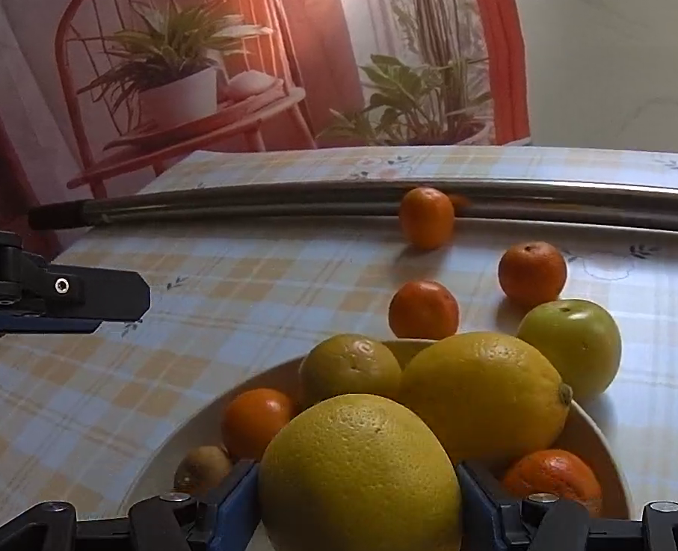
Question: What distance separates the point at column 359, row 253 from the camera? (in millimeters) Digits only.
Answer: 383

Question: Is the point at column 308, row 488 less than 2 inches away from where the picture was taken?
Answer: No

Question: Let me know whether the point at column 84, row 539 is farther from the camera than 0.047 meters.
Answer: Yes

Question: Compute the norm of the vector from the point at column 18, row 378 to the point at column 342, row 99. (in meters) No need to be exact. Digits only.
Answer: 0.84

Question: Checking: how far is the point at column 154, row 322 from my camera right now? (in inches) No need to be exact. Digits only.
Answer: 15

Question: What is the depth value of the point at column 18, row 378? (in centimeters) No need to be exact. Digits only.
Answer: 37

